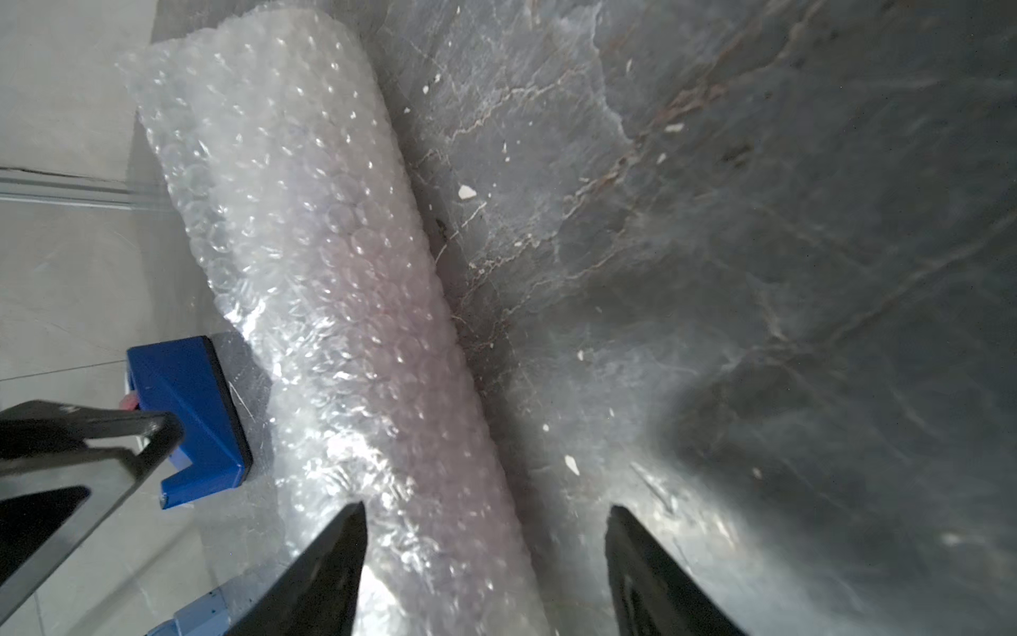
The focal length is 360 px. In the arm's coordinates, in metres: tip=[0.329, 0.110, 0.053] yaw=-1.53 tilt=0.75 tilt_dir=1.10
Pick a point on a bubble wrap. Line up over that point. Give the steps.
Bubble wrap: pixel (259, 98)
Spot straight below the gripper: (570, 457)
Gap right in the image ≈ -0.102 m
Gap up in the image ≈ 0.120 m
Image right, in the arm's axes = (cos(yaw), sin(yaw)) = (cos(-1.53), sin(-1.53)) = (0.041, -0.999)
Image up, in the arm's axes = (-sin(yaw), cos(yaw)) = (0.999, 0.041)
Move = gap right × image right + gap up × image up = -0.102 × (0.041, -0.999) + 0.120 × (0.999, 0.041) = (0.116, 0.107) m
Goal = tip + move = (0.329, 0.110) + (0.116, 0.107) = (0.445, 0.217) m
Length of the move = √(0.116² + 0.107²) = 0.158 m
Lined up before the move (within 0.02 m)? 0.158 ≥ 0.02, so no
